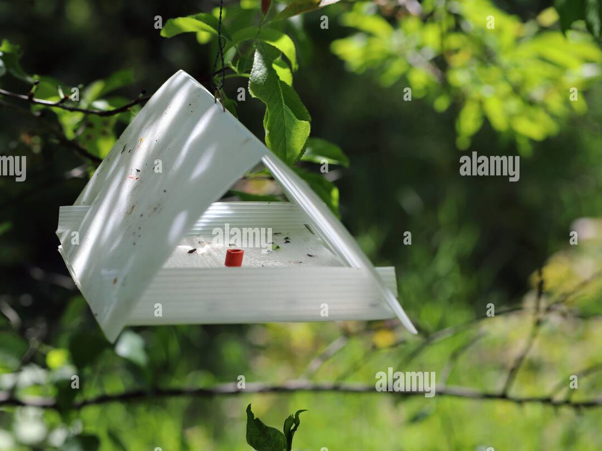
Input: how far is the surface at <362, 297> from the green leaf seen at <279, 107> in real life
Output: 0.135 meters
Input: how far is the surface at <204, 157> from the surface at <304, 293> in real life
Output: 0.108 meters
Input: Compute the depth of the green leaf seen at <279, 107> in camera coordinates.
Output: 0.668 meters
